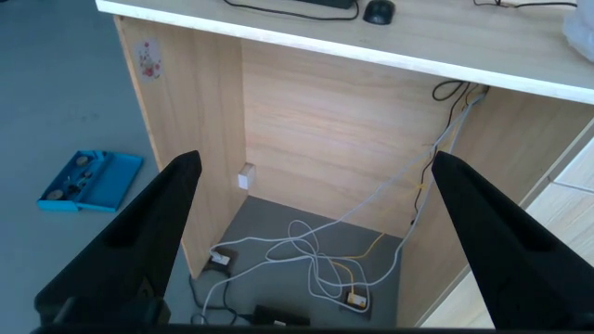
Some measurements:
checking depth order, the surface at (114,129) or the surface at (321,298) nearer the camera? Answer in a sentence.
The surface at (321,298) sits closer.

Measured from the camera, is the surface at (49,38) farther than the surface at (227,82)? True or false?
true

Camera distance of the surface at (502,155)? Answer in a sentence.
Its depth is about 66.8 cm.

How far is the surface at (523,197) from where the picture was taken? Tell me briefly.
Approximately 56.2 cm.

Let me know the depth of the surface at (273,224). Tell me briefly.
Roughly 135.6 cm from the viewpoint.

Estimate, in the real 3D scene, the distance from the surface at (321,298) to the surface at (49,38). Tell me briefly.
Best guess: 260.5 cm.

